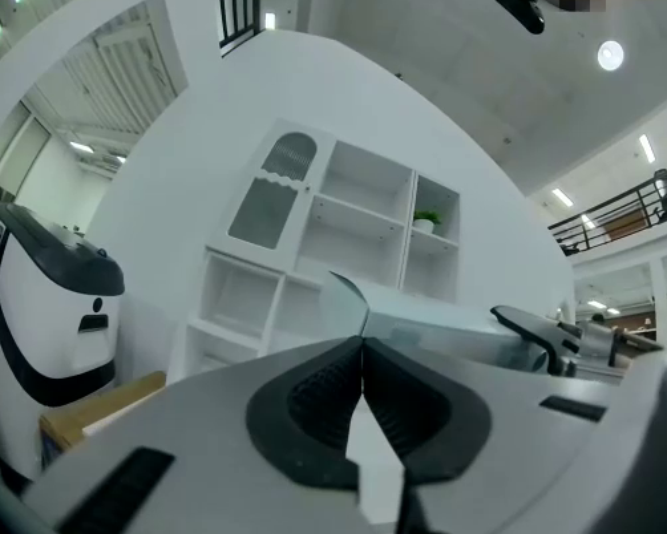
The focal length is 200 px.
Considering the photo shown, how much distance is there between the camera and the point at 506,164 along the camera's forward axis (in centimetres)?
336.4

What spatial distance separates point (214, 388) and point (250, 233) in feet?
2.180

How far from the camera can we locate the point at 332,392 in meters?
0.088

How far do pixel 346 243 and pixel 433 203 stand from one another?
20.89 inches

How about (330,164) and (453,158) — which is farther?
(453,158)

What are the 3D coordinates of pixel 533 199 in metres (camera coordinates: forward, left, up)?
(3.721, -5.444, 1.712)

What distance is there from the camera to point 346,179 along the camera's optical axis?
39.37 inches

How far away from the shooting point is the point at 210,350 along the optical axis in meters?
0.773

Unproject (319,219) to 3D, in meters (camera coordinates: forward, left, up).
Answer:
(0.922, 0.068, 0.220)

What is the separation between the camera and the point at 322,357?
9.0 cm

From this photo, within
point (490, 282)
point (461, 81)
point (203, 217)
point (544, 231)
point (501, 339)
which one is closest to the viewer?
point (501, 339)

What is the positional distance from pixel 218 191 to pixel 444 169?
140.3cm

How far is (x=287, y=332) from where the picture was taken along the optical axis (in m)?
0.854

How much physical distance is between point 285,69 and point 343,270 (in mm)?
1603

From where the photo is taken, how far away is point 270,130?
73.8 centimetres

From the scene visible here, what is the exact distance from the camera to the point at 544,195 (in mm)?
3398

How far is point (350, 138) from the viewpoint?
106.4 centimetres

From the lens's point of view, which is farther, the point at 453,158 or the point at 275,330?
the point at 453,158

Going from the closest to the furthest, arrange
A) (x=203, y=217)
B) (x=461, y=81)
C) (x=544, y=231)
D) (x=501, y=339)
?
1. (x=501, y=339)
2. (x=203, y=217)
3. (x=544, y=231)
4. (x=461, y=81)

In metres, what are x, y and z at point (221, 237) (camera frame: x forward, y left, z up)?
(0.638, 0.380, 0.093)

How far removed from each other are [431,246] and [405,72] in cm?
395.6

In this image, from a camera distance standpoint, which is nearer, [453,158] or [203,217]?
[203,217]

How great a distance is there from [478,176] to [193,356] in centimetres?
206.7
